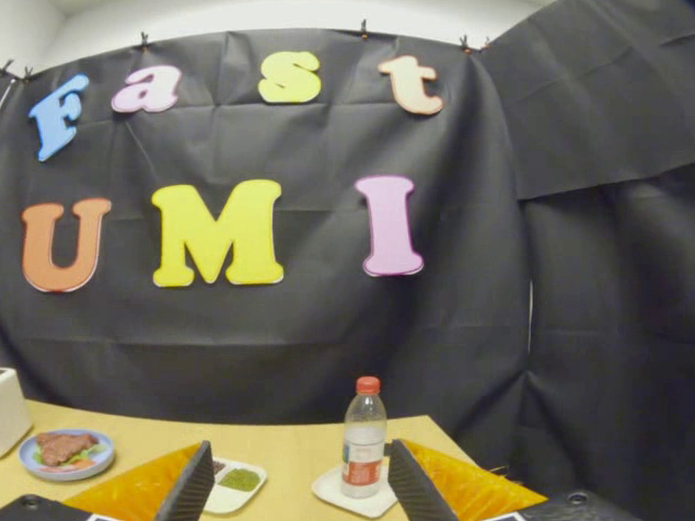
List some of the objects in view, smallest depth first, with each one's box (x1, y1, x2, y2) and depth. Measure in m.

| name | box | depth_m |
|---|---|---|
| white square plate | [204, 458, 267, 514] | 0.421 |
| plastic bottle | [340, 377, 386, 498] | 0.440 |
| steak | [36, 433, 97, 466] | 0.446 |
| white square plate | [312, 462, 397, 519] | 0.480 |
| colorful foam letter | [28, 73, 90, 161] | 0.761 |
| colorful foam letter | [22, 198, 112, 292] | 0.784 |
| colorful foam letter | [112, 66, 182, 113] | 0.821 |
| colorful foam letter | [258, 51, 322, 104] | 0.887 |
| colorful foam letter | [151, 180, 283, 288] | 0.905 |
| colorful foam letter | [378, 56, 443, 115] | 0.927 |
| colorful foam letter | [355, 175, 424, 277] | 0.949 |

